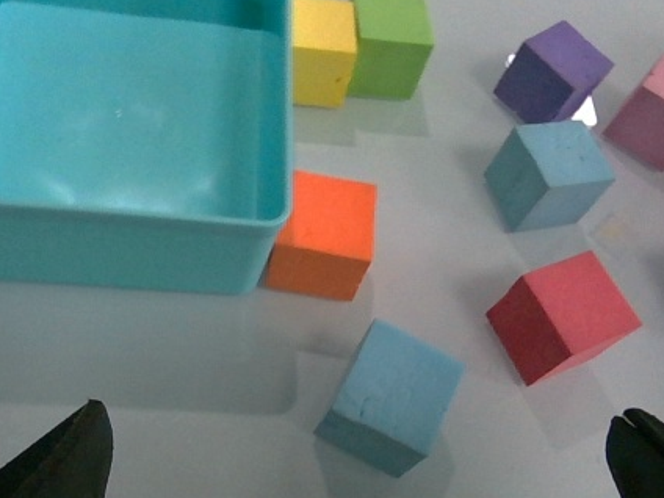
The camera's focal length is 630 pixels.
### In which lateral direction, left or right, does the blue block seen at 384,418 sit relative to the gripper?
right

### From the fingertips, how far forward (along the gripper axis) is the blue block seen at 384,418 in mm? A rough figure will do.
177

